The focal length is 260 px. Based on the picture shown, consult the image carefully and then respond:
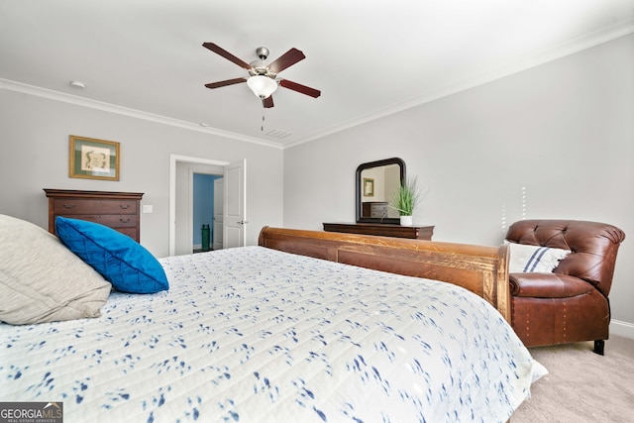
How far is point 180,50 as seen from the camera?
7.64ft

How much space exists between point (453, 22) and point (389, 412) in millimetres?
2559

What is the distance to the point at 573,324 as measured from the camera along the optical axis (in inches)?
70.9

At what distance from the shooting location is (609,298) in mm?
2182

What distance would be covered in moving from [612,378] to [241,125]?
478 cm

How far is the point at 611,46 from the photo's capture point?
2.15 meters

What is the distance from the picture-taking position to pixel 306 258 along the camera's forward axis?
1.93 m

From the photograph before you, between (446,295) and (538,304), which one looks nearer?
(446,295)

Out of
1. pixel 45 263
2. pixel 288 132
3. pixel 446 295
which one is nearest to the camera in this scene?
pixel 45 263

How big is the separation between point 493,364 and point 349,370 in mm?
745

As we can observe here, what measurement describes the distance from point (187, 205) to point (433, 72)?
5.30 m

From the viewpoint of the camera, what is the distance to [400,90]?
3.13 metres

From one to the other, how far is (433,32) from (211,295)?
2524 mm

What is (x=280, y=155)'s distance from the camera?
217 inches

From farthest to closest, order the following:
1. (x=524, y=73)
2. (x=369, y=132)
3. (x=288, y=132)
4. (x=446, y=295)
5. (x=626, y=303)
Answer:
(x=288, y=132), (x=369, y=132), (x=524, y=73), (x=626, y=303), (x=446, y=295)

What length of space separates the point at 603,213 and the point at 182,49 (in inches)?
154

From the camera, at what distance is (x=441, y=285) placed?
1206 millimetres

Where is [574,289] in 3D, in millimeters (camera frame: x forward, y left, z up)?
(1783, -1781, -542)

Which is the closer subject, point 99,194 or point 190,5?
point 190,5

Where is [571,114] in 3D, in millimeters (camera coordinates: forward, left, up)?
(2312, -2282, 872)

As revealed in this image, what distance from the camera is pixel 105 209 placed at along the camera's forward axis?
305 cm

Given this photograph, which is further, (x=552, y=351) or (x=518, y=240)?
(x=518, y=240)

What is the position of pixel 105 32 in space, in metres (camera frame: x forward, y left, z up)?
(2.09, 1.72, 1.46)
